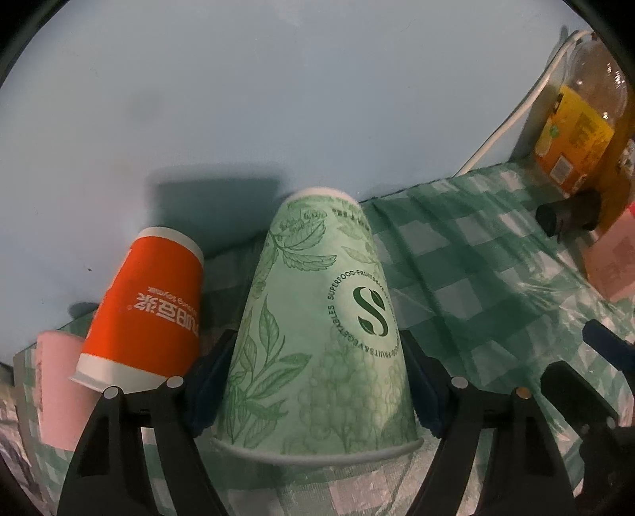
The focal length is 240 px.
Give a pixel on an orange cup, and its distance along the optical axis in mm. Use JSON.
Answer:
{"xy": [147, 310], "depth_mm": 102}

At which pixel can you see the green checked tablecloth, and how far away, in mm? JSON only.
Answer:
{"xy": [477, 257], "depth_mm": 166}

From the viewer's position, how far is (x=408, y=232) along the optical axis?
0.182m

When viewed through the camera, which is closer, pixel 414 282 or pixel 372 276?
pixel 372 276

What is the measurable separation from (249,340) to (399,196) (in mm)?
178

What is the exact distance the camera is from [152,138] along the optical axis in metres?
0.091

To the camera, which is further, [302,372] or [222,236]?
[222,236]

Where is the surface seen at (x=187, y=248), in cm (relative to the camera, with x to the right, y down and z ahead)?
(-8.3, -1.2, 14.4)

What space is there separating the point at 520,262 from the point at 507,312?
0.051 m

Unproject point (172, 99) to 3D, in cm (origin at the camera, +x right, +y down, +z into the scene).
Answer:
(-6.7, -7.9, 7.9)

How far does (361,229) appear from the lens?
117 mm

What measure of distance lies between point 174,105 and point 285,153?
7.3 centimetres

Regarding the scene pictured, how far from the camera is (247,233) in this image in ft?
0.608

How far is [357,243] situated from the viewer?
0.105 m

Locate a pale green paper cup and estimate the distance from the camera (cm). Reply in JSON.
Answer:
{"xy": [318, 328], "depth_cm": 7.3}

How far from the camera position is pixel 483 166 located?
8.34 inches

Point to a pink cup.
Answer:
[55,385]

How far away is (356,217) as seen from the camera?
0.121 metres

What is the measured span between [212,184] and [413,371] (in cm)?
14.4

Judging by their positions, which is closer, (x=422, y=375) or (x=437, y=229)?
(x=422, y=375)

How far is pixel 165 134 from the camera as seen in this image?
0.306 feet
